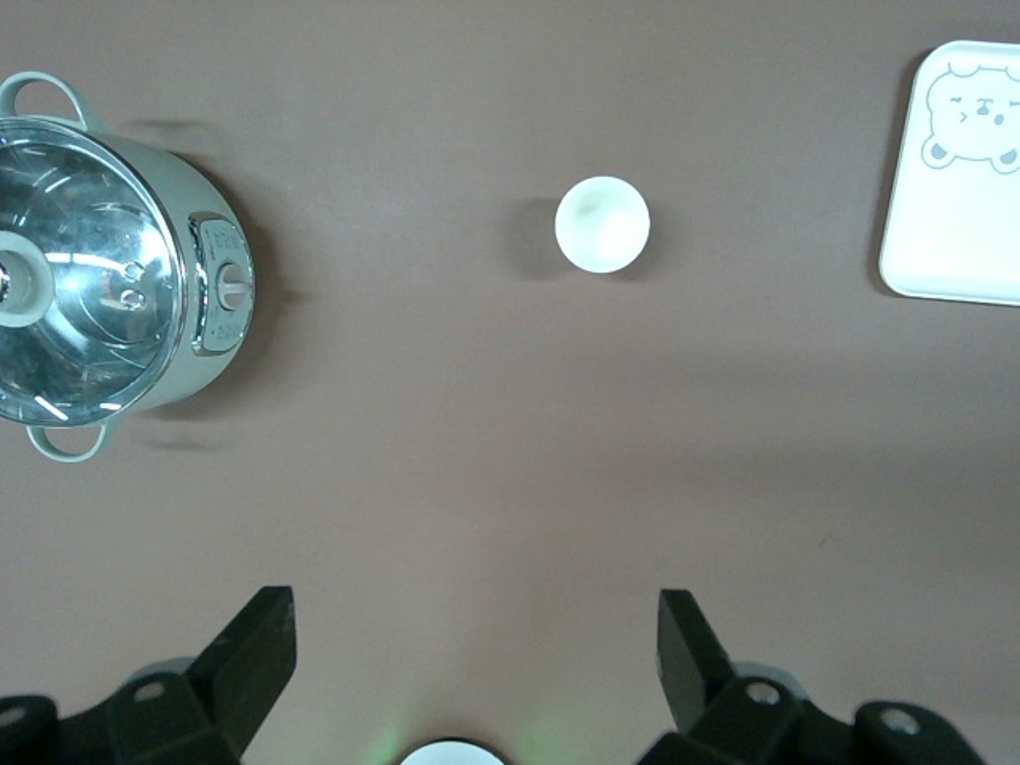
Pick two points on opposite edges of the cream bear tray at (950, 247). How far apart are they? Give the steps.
Physical span ≈ 22.2 cm
Edges: (949, 43), (949, 298)
Span in pixels = 298 − 43 = 255 px
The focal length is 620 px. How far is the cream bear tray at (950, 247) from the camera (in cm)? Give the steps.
Depth = focal length × physical span / span in pixels = 620 × 22.2 / 255 = 54.0 cm
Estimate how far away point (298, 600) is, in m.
0.671
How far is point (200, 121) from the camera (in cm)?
58.4
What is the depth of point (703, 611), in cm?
65.2
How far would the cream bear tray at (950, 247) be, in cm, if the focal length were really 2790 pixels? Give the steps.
Depth = focal length × physical span / span in pixels = 2790 × 22.2 / 255 = 242.9 cm
